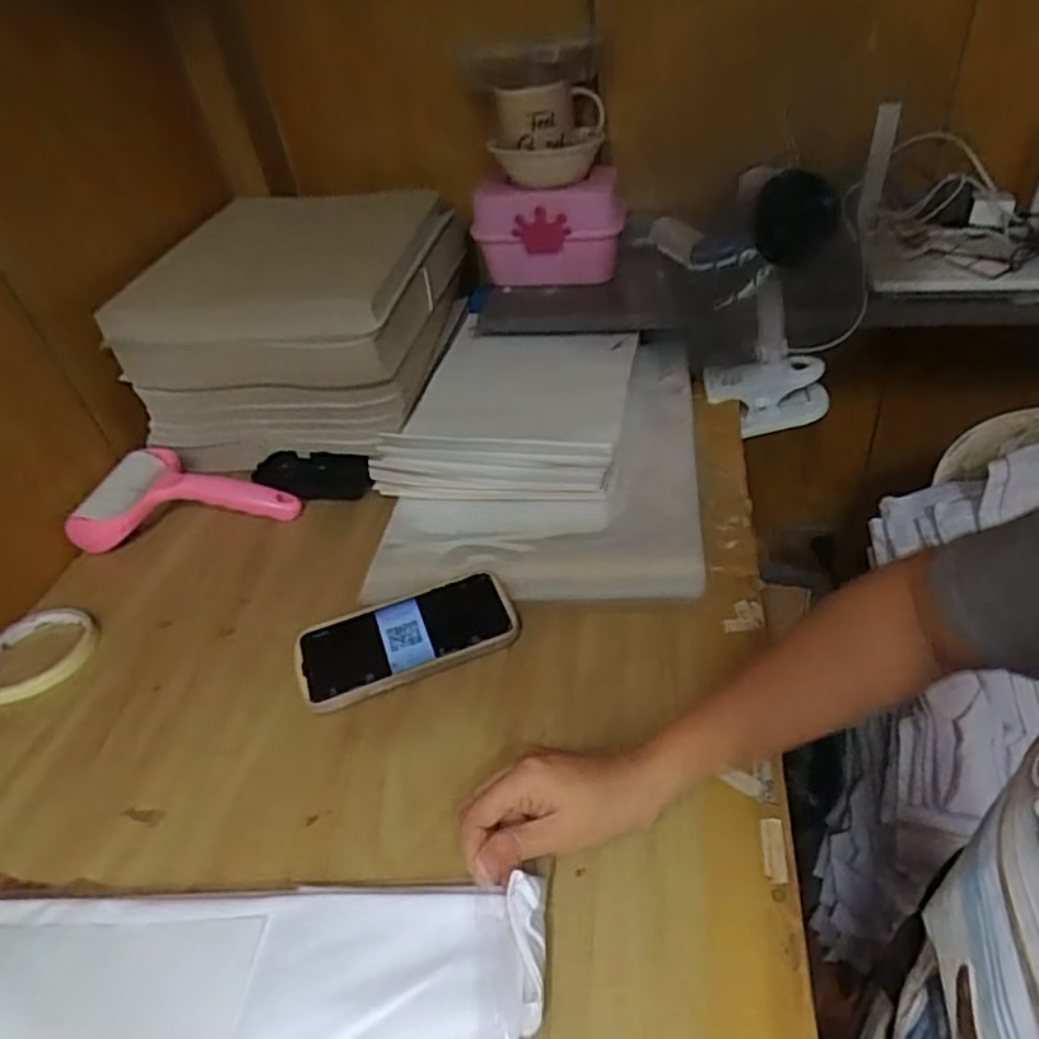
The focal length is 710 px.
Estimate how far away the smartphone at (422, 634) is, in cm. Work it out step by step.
Edges: (299, 678), (510, 598)
Actual size parallel to the image plane: about 17.3 cm
Apparent size = sqrt((510 - 299)^2 + (678 - 598)^2) = 226 px
Distance from the camera = focal length * actual size / apparent size = 710 * 17.3 / 226 = 54.3 cm
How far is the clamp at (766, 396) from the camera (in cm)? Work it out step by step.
Edges: (703, 388), (825, 369)
Actual size parallel to the image plane: about 13.6 cm
Apparent size = sqrt((825 - 703)^2 + (388 - 369)^2) = 123 px
Distance from the camera = focal length * actual size / apparent size = 710 * 13.6 / 123 = 78.5 cm
